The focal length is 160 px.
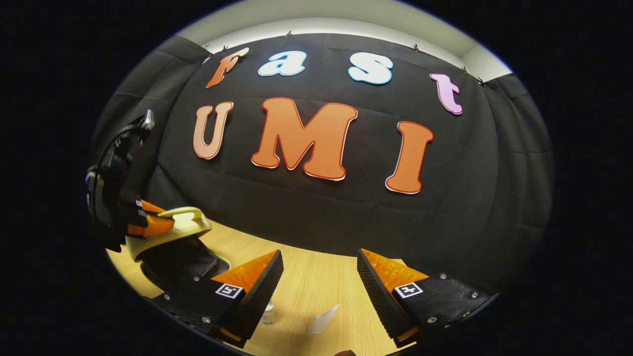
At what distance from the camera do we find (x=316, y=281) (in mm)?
466

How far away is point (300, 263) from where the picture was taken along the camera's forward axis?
55.6cm

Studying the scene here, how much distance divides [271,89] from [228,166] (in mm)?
370

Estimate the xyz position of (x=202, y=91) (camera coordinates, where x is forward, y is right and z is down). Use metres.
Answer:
(0.467, -0.525, -0.540)

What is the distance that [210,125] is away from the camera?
0.525 metres

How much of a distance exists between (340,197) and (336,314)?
1.358 feet

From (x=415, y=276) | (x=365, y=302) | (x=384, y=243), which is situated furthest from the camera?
(x=384, y=243)

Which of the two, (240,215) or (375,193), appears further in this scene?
(240,215)

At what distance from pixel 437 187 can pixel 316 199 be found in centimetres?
44.6

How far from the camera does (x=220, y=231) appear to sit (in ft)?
2.166

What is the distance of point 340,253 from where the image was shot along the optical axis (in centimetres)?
61.5

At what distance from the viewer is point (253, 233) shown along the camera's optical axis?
0.664 metres

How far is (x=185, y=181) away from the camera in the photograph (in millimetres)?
628

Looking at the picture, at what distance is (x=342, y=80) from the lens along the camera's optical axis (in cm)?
41.5

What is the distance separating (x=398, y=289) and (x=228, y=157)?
2.152 feet

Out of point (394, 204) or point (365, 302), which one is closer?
point (365, 302)

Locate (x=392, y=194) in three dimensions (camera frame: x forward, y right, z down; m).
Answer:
(0.500, 0.260, 0.002)
